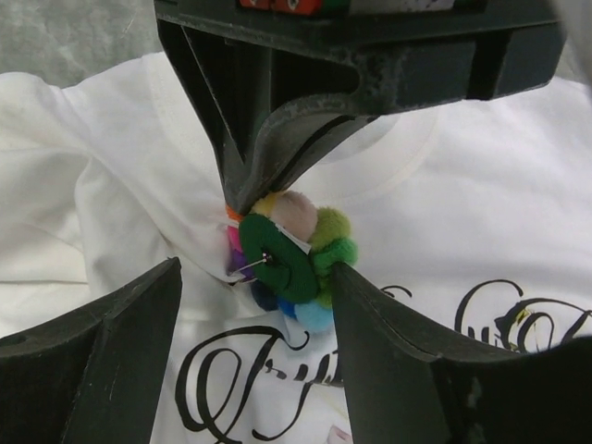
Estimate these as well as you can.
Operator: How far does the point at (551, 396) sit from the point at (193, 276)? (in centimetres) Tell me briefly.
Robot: Looks like 16.5 centimetres.
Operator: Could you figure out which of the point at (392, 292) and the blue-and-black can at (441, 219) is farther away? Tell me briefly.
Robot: The camera can't see the blue-and-black can from here.
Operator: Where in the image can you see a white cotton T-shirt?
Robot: (8, 204)
